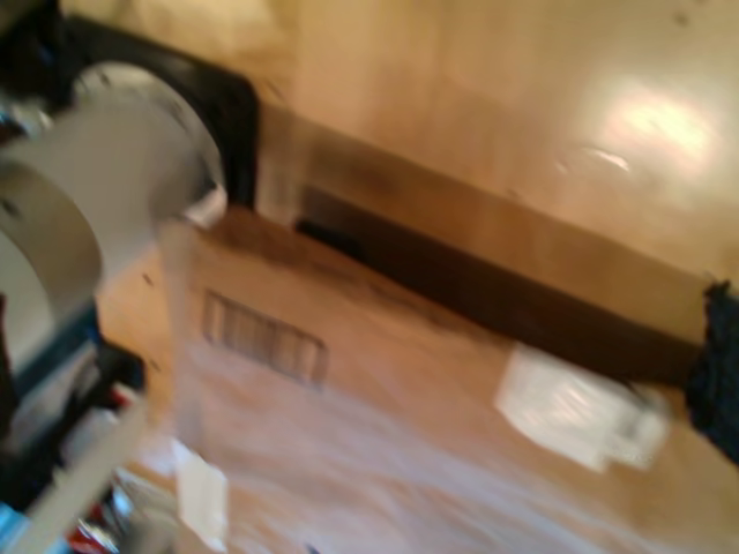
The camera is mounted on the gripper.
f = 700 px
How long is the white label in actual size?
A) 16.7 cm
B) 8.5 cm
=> B)
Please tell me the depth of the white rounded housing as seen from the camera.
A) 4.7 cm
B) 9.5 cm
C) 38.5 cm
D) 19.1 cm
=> C)
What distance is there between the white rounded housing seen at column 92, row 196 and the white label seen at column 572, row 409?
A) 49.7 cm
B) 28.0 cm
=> B)
